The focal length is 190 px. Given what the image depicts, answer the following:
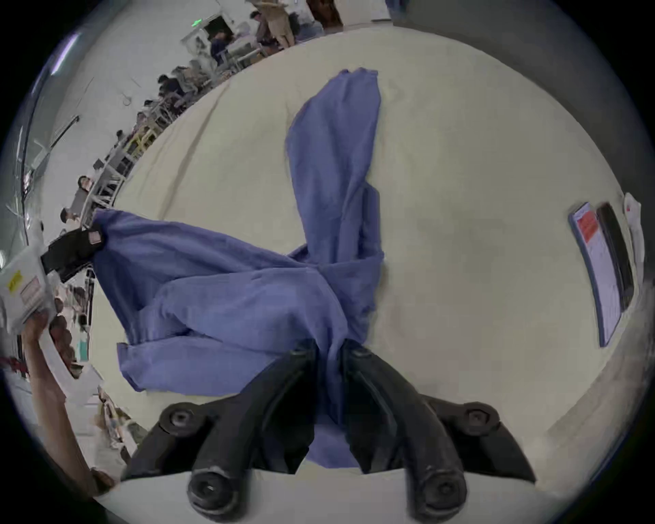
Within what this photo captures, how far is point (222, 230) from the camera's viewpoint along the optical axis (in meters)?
0.22

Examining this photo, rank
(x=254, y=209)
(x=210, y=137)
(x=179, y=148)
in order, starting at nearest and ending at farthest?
(x=254, y=209) < (x=210, y=137) < (x=179, y=148)

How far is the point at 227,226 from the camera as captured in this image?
21.8 cm

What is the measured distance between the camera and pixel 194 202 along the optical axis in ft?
0.86

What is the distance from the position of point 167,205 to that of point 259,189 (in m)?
0.26

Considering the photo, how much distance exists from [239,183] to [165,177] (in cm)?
35.8

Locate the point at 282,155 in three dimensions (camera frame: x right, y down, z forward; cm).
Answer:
(-6.0, -14.1, 22.8)

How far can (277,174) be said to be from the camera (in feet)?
0.72

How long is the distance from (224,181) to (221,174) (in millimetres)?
25

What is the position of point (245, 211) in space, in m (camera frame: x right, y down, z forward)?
(-0.099, -0.061, 0.216)

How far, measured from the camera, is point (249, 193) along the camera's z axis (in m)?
0.22

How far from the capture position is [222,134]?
0.32 m

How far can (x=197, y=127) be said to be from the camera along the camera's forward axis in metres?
0.42

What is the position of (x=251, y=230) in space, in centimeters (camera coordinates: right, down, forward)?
(-8.5, -3.5, 20.4)

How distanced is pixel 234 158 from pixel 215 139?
5.98 inches

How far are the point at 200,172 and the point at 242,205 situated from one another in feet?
0.60

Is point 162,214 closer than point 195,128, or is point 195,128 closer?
point 162,214

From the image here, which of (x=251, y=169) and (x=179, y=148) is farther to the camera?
(x=179, y=148)

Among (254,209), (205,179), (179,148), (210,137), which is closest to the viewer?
(254,209)

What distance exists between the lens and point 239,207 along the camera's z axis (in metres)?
0.22

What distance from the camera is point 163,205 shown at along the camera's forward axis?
1.021 feet

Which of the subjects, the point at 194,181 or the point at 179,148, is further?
the point at 179,148

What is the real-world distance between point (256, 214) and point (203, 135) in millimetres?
401
